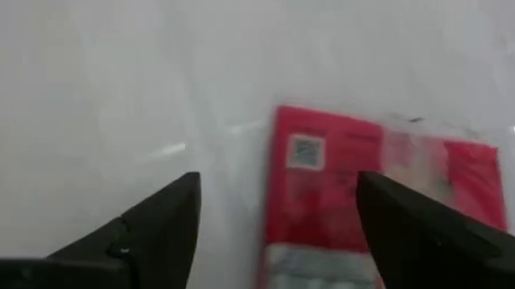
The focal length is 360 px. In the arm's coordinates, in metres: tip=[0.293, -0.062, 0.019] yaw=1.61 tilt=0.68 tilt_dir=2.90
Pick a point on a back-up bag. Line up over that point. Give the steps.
Back-up bag: at (330, 195)
Going straight down, the gripper lands at: (260, 190)
Gap right in the picture ≈ 0.022 m
Gap up in the picture ≈ -0.002 m
Picture right, in the arm's axes = (cos(yaw), sin(yaw)) = (cos(1.61), sin(1.61)) = (-0.039, 0.999)
Picture up, in the arm's axes = (-sin(yaw), cos(yaw)) = (-0.999, -0.039)
Move = gap right × picture right + gap up × picture up = 0.022 × (-0.039, 0.999) + (-0.002) × (-0.999, -0.039) = (0.001, 0.022) m
New position = tip + move = (0.293, -0.062) + (0.001, 0.022) = (0.294, -0.040) m
Length of the move = √(0.001² + 0.022²) = 0.022 m
Lined up before the move (within 0.02 m)? 0.022 ≥ 0.02, so no
